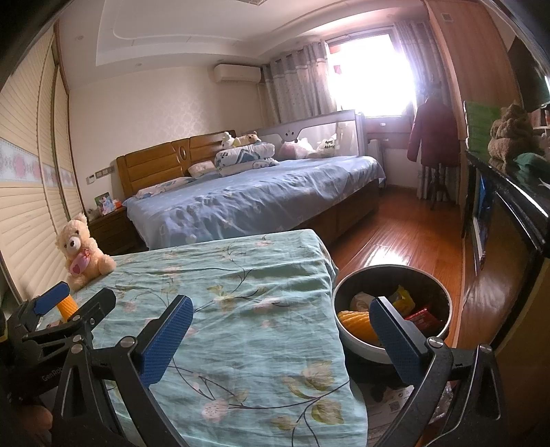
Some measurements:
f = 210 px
**Question:** Where along the depth axis is the glossy red wrapper at pixel x=423, y=318, counting from the camera?
**Answer:** Approximately 0.26 m.

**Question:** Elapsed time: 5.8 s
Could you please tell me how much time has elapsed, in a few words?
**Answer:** 5.8 seconds

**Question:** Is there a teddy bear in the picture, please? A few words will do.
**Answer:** Yes, there is.

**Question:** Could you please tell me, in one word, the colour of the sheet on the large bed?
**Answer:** Blue

**Question:** For this image, determine the depth of the surface at x=244, y=137.
**Answer:** Approximately 1.93 m.

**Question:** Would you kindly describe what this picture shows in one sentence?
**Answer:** Two grippers reach over a cloth-covered table and a dark round bin holding some colourful items, in a bedroom with a large bed and a bright window.

**Question:** Tell me which of the bin at pixel x=381, y=280 and the floor at pixel x=395, y=244 sits nearer to the lens.
**Answer:** The bin.

